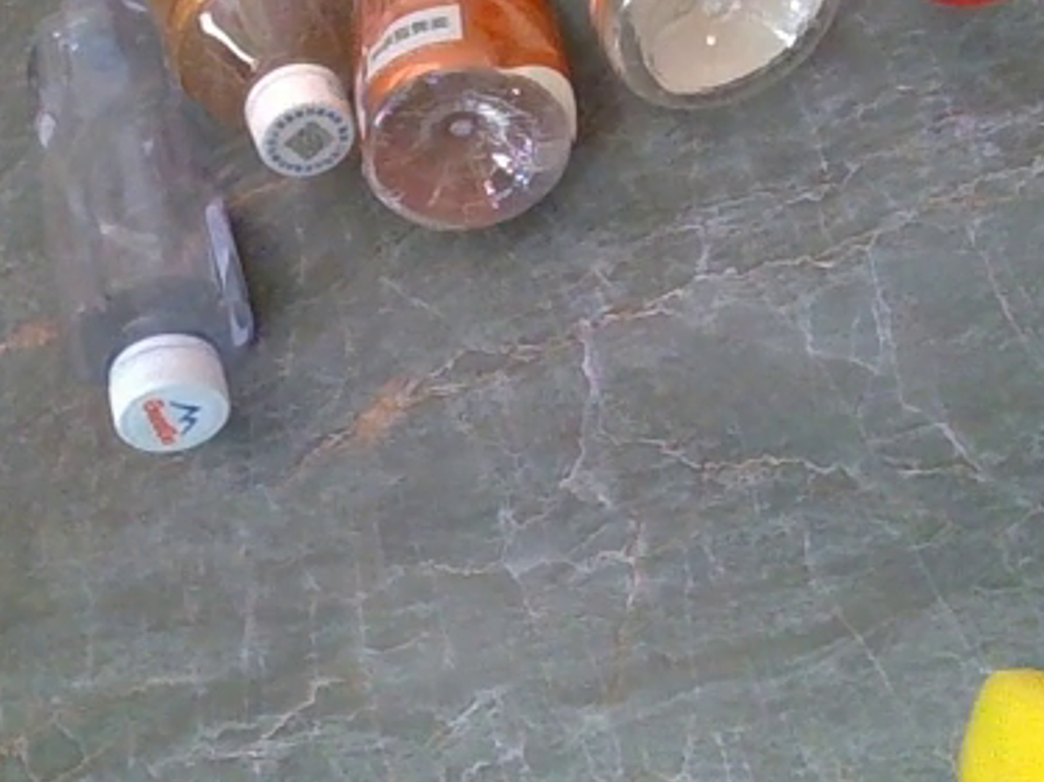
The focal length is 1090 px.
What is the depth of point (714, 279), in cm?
26.7
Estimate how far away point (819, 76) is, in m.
0.278
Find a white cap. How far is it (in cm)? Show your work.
Location: (168, 379)
Opposite edges: (110, 403), (228, 383)
Span in the image = sqrt((228 - 110)^2 + (403 - 383)^2) = 120 px
Physical span: about 3.2 cm
Depth = focal length * physical span / span in the image = 1090 * 3.2 / 120 = 29.1 cm
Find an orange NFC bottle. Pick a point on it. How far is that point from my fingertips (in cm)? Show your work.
Where the fingertips would meet: at (422, 722), depth: about 9.3 cm
Orange NFC bottle: at (466, 93), depth: about 26.3 cm
Forward = object depth - fingertip depth = 26.3 - 9.3 = 17.0 cm
Right of the fingertips: about 1.1 cm
Down from the fingertips: about -8.8 cm
Distance = sqrt(forward^2 + right^2 + down^2) = sqrt(17.0^2 + 1.1^2 + (-8.8)^2) = 19.2 cm
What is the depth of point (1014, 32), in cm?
25.6
